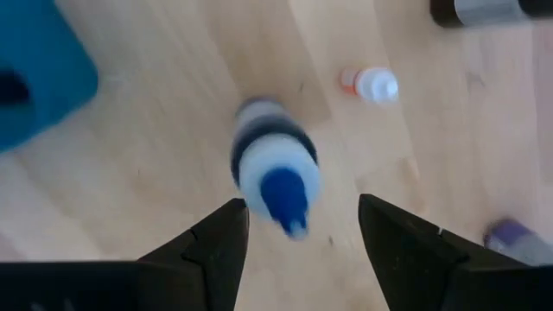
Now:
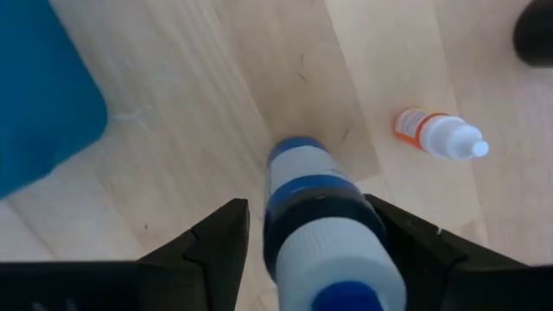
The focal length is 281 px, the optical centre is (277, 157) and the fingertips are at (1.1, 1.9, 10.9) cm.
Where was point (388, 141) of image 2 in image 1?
[336, 91]
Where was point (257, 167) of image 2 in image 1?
[230, 118]
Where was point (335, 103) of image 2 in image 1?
[292, 63]
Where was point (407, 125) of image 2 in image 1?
[348, 78]
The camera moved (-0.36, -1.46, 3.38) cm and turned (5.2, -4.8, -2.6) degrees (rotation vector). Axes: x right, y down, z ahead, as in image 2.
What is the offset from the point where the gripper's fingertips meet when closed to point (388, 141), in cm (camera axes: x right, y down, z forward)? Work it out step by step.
Same point in image 1: (336, 91)
Lens distortion: small
Corrected for the turn = (336, 91) rotated by (-5.2, 4.8, 2.6) degrees = (362, 120)
Disparity in x = 362 - 388 = -26 px
Pixels from centre = 362 - 277 = 85 px
Depth = (focal length × move right - pixels from centre × move ahead) / disparity = (281 × (-0.36) - 85 × 3.38) / (-26) = (-101.16 - 287.3) / (-26) = -388.46 / (-26) = 14.9 cm
Right of the camera = (x - centre x) × depth / focal length = (388 - 277) × 14.9 / 281 = 5.9 cm
Down from the camera = (y - centre y) × depth / focal length = (141 - 157) × 14.9 / 281 = -0.8 cm
From the fingertips = (right, down, depth) - fingertips = (5.9, -0.8, 14.9) - (1.1, 1.9, 10.9) = (4.8, -2.7, 4.0) cm
Would the fingertips close on that exact spot? no
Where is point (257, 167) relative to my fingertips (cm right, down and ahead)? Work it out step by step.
Same point in image 1: (230, 118)
Lens distortion: small
Corrected for the turn = (230, 118) rotated by (-5.2, 4.8, 2.6) degrees = (255, 142)
Disparity in y = 142 - 167 = -25 px
Pixels from centre = 142 - 157 = -15 px
Depth = (focal length × move down - pixels from centre × move ahead) / disparity = (281 × (-1.46) - (-15) × 3.38) / (-25) = (-410.26 - (-50.7)) / (-25) = -359.56 / (-25) = 14.4 cm
Right of the camera = (x - centre x) × depth / focal length = (257 - 277) × 14.4 / 281 = -1.0 cm
Down from the camera = (y - centre y) × depth / focal length = (167 - 157) × 14.4 / 281 = 0.5 cm
From the fingertips = (right, down, depth) - fingertips = (-1.0, 0.5, 14.4) - (1.1, 1.9, 10.9) = (-2.1, -1.4, 3.5) cm
Would the fingertips close on that exact spot? no
